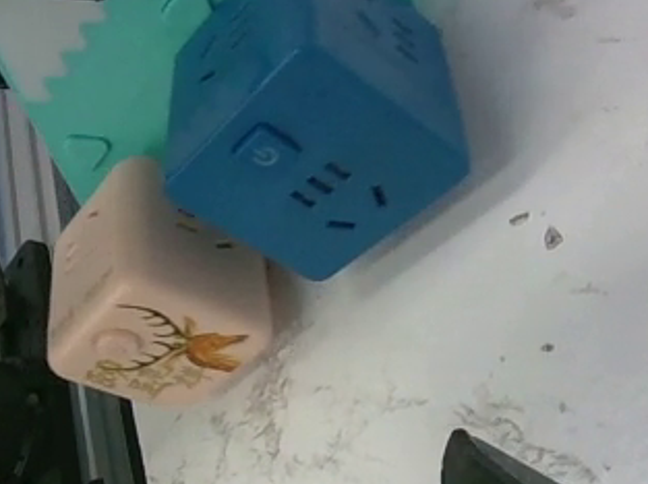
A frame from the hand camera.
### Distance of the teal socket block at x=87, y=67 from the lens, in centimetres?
23.9 centimetres.

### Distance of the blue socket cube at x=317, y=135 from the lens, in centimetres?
19.1 centimetres.

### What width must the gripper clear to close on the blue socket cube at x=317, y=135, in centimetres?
8.0 centimetres.

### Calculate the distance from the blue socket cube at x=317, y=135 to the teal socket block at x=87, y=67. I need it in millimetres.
85 millimetres.

